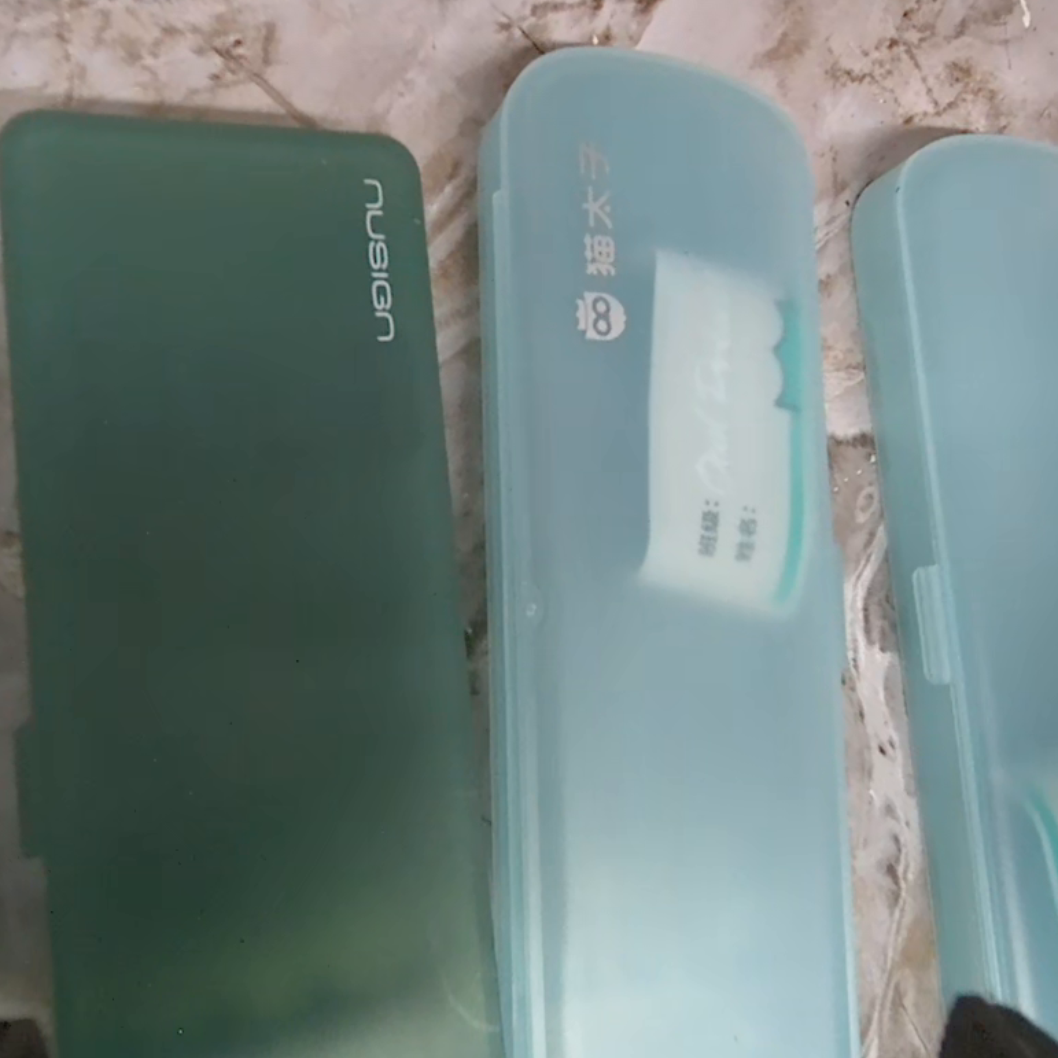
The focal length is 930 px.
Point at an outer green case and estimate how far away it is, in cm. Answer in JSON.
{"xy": [253, 792], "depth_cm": 14.3}
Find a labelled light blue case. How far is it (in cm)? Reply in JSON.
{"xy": [1021, 483], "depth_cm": 21.8}
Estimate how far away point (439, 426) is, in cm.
16.0
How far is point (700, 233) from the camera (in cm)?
19.0
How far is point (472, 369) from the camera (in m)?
0.190
